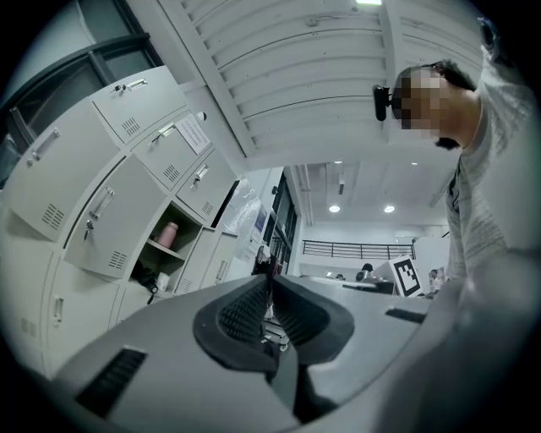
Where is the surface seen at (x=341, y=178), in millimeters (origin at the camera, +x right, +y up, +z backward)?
(2618, 1342, -4200)

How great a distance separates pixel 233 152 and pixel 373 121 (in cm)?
185.5

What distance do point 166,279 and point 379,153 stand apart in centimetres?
229.6

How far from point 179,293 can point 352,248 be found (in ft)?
22.799

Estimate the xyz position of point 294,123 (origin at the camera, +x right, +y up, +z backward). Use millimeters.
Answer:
(324, 1212, -1457)

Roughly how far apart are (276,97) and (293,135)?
0.548m

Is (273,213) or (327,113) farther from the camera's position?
(273,213)

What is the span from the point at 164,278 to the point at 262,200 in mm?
2106

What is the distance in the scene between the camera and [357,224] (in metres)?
5.935

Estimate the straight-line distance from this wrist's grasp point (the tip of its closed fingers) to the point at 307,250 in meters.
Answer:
6.628

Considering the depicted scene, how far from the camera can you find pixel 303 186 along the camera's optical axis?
516.4 centimetres

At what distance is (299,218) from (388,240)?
15.647ft

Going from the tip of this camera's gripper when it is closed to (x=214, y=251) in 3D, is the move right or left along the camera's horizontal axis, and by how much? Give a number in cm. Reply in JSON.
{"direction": "left", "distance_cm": 30.3}

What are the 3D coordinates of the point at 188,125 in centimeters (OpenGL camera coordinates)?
(-45.8, 51.0, -56.1)

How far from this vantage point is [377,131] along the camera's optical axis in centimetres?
113.8

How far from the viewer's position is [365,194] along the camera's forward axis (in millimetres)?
4380

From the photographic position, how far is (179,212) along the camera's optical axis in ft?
2.413

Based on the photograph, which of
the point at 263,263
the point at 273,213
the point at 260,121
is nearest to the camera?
the point at 260,121

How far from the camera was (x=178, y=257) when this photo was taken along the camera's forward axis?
0.609 meters

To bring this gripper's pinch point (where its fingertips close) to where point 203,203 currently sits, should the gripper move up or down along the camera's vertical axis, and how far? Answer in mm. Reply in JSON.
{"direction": "up", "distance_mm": 127}

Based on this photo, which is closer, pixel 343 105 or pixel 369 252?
pixel 343 105

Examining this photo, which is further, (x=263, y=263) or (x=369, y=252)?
(x=369, y=252)

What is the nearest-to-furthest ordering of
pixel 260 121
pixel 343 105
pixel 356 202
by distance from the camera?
pixel 343 105 → pixel 260 121 → pixel 356 202

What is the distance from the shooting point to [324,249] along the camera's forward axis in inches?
237.23

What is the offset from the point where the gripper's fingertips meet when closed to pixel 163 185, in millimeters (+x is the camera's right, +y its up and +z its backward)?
(-506, 194, -378)

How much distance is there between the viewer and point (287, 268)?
17.196ft

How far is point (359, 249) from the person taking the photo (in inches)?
215.48
